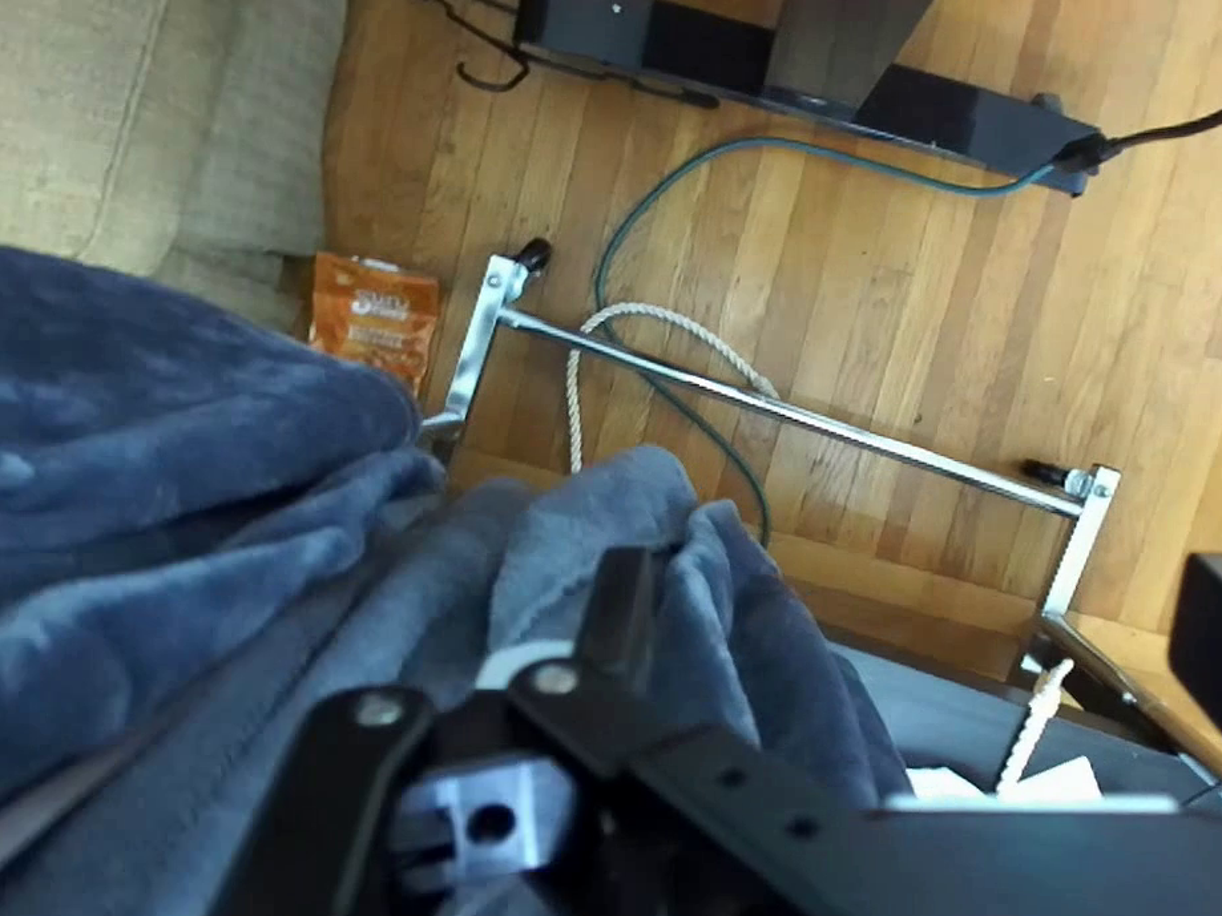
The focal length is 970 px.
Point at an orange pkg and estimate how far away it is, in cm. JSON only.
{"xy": [375, 318], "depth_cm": 113.4}
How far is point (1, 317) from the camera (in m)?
0.401
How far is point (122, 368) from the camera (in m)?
0.430
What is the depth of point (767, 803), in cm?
8.7
